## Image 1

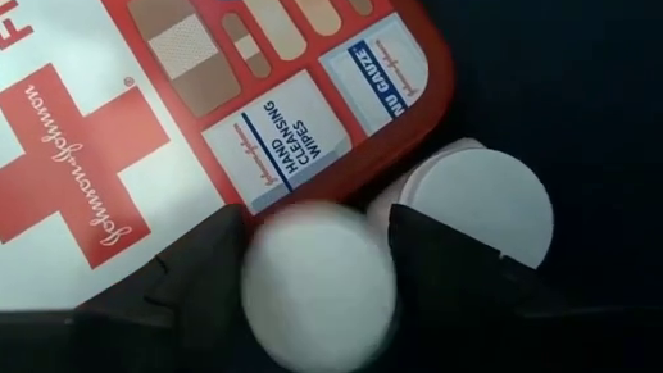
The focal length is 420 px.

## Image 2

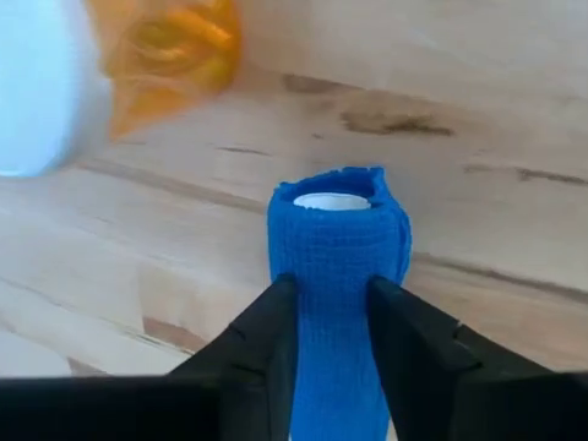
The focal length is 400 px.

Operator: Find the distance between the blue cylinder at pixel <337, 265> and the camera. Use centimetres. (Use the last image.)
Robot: The distance between the camera and the blue cylinder at pixel <337, 265> comes out to 10.3 centimetres.
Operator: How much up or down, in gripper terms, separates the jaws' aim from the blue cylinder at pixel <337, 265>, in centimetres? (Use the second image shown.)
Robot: Seen from the wrist camera, the blue cylinder at pixel <337, 265> sits off the gripper axis vertically, at 0.9 centimetres up.
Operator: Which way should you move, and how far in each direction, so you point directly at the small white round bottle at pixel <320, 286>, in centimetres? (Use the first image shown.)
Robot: For the TCP to aim directly at the small white round bottle at pixel <320, 286>, the required in-plane correction is 0.2 centimetres to the left and 0.6 centimetres down.
